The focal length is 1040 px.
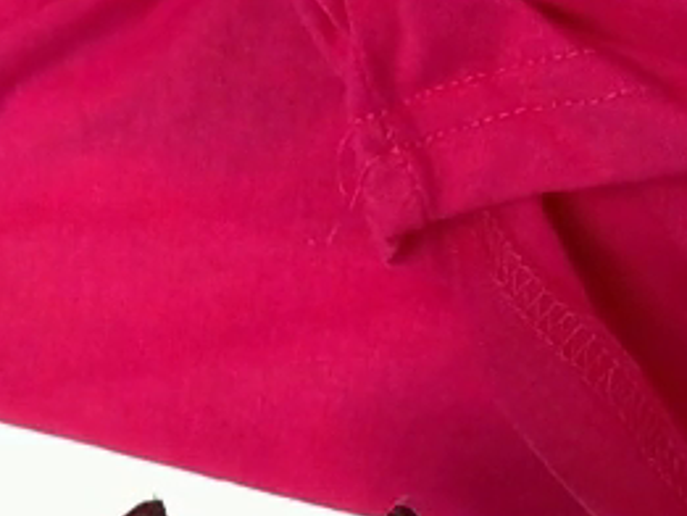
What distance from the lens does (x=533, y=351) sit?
0.172 m

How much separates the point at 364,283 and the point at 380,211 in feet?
0.087

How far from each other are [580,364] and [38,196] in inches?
4.58

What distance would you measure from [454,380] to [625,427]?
0.038 metres

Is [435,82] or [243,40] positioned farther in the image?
[243,40]

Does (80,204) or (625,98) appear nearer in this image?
(625,98)

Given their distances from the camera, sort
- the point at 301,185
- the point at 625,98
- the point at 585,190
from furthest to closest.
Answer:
the point at 301,185
the point at 585,190
the point at 625,98

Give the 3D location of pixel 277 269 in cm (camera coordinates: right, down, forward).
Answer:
(-1.3, 0.3, 20.5)

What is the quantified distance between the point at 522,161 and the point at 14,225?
0.366 ft

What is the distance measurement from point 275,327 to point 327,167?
3.4 centimetres

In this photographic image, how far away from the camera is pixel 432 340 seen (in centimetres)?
19.8

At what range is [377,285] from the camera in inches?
7.86

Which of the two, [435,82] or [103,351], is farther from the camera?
[103,351]

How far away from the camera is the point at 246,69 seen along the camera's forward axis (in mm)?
196

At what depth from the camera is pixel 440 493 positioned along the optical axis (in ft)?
0.673

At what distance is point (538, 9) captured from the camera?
17.0 cm

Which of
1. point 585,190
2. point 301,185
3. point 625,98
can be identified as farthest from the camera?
point 301,185

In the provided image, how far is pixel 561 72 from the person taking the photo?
0.161 m

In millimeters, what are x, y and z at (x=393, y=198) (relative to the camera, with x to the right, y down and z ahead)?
(8, -9, 175)

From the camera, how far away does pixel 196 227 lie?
8.18 inches

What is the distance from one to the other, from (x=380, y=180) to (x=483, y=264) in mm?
22

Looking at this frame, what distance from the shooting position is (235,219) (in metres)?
0.205

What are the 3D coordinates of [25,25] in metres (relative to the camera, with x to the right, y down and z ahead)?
(-0.061, -0.044, 0.202)
